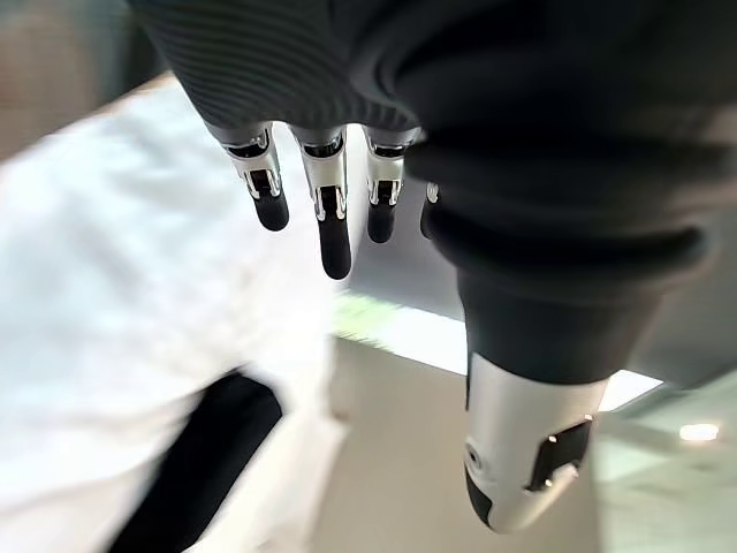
Prompt: Q: distance between the point at (491, 370) and the point at (549, 59), in millimeters? Just the number.
Response: 59

Prompt: Guess how far the point at (167, 194) is from the lens. I need it in millimeters. Just the number.
Response: 366

Prompt: How much distance separates the camera from the point at (575, 96), in millimeters? Just the number.
Response: 50

